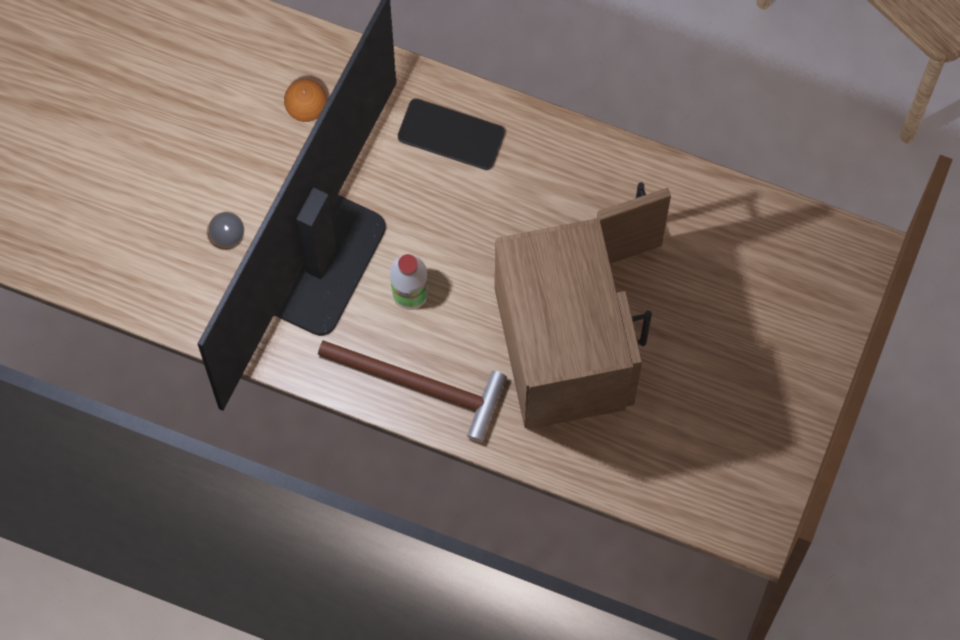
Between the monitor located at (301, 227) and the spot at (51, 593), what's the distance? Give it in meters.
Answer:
From the monitor located at (301, 227) to the spot at (51, 593) it is 1.3m.
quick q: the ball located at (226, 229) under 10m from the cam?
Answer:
Yes.
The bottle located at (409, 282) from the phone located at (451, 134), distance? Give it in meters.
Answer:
The segment joining the bottle located at (409, 282) and the phone located at (451, 134) has a length of 0.3m.
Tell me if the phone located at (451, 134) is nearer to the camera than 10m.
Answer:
Yes.
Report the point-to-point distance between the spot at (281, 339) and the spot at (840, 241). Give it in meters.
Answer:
The spot at (281, 339) and the spot at (840, 241) are 0.9m apart.
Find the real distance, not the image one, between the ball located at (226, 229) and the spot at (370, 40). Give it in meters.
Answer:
Taking depth into account, the ball located at (226, 229) and the spot at (370, 40) are 0.5m apart.
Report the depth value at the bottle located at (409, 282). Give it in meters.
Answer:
Along the camera's viewing axis, the bottle located at (409, 282) is 4.7m out.
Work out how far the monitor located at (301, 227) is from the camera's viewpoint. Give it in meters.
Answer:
The distance between the lens and the monitor located at (301, 227) is 4.6m.
